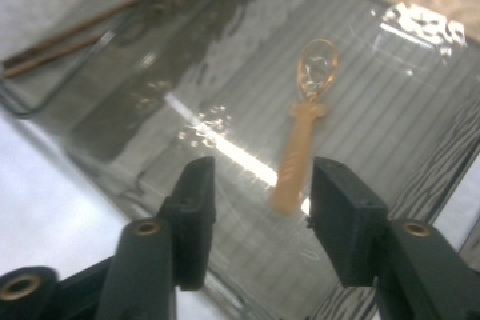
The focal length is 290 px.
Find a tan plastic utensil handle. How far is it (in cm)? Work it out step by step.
Pixel: (307, 110)
Edges: (281, 211), (311, 103)
Size in the image = √((311 − 281)² + (211 − 103)²) = 112 px
True size ≈ 7.8 cm
Depth = focal length × true size ÷ size in the image = 290 × 7.8 ÷ 112 = 20.2 cm
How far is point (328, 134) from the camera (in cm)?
20.7
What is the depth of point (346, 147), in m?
0.202
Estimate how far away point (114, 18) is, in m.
0.268
